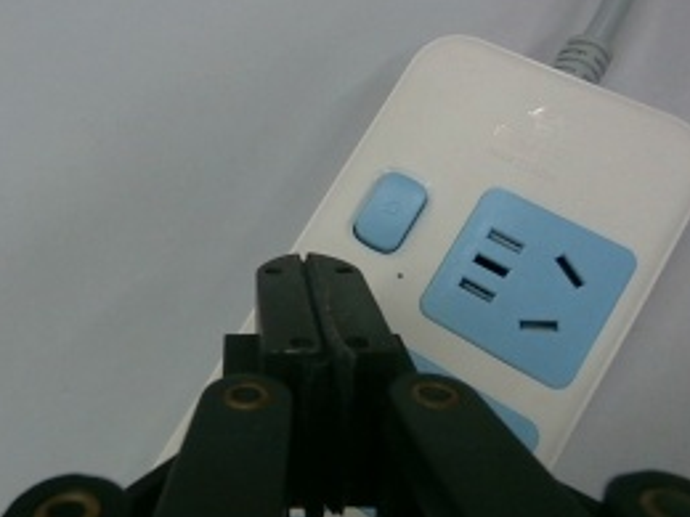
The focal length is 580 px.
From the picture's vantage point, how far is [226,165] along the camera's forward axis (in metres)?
0.178

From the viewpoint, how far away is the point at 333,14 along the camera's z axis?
0.622 ft

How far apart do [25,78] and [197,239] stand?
0.306 ft

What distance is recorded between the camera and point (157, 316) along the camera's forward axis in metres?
0.166

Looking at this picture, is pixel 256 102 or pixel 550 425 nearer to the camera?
pixel 550 425

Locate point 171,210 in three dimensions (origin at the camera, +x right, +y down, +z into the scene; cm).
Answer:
(-5.4, -1.5, 17.4)

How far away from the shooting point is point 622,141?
0.462ft

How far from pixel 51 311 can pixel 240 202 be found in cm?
6.8

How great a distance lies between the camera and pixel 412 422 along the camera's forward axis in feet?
0.222

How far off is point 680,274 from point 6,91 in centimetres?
21.8

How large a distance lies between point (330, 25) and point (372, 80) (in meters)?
0.025

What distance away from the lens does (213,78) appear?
18.6 centimetres

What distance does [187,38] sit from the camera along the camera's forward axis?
19.1cm

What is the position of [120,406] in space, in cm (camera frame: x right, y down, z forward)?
(-6.5, 4.3, 15.9)

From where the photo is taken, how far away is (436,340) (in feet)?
0.427

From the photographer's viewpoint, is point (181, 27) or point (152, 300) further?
point (181, 27)

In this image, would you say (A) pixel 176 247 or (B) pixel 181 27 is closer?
(A) pixel 176 247

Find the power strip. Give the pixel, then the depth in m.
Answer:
(542, 171), 0.139 m
